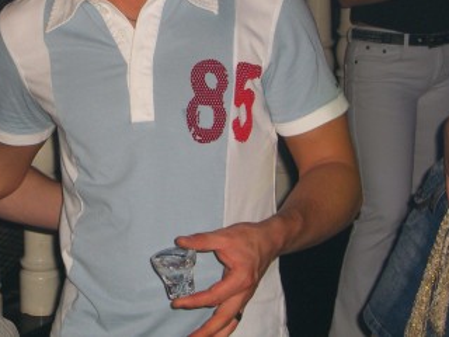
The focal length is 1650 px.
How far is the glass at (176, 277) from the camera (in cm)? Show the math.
Edge pixels: (173, 246), (173, 301)
Real size: about 6.4 cm
Apparent size = 301 - 246 = 55 px
Distance = focal length * real size / apparent size = 1650 * 6.4 / 55 = 192.0 cm
